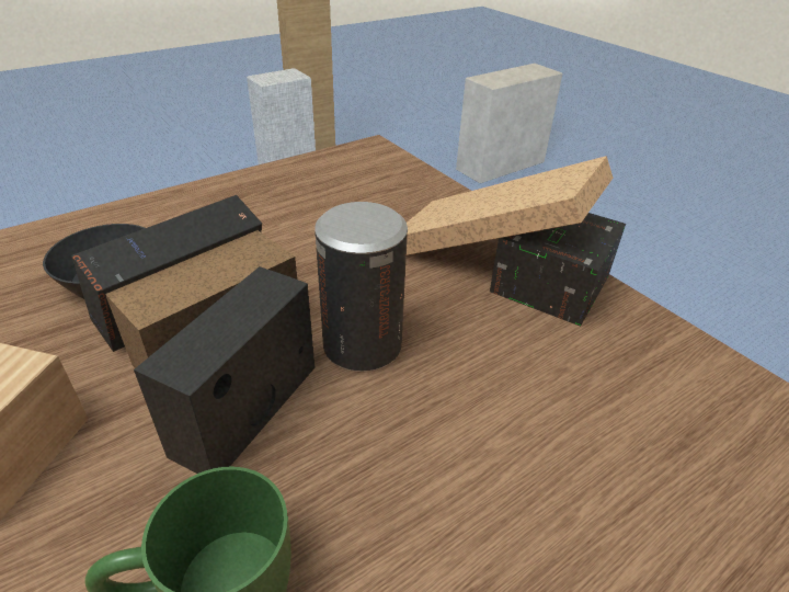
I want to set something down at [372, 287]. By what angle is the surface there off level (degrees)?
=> 90 deg.
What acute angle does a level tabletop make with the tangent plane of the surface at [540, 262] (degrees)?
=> 90 deg.
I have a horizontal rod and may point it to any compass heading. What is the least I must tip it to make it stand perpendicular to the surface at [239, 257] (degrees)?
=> 90 deg.
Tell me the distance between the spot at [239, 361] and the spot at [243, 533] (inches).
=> 4 inches.
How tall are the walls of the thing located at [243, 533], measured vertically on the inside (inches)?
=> 2 inches.
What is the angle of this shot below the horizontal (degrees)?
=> 39 deg.
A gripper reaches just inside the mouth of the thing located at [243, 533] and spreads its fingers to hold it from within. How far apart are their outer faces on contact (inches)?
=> 3 inches.
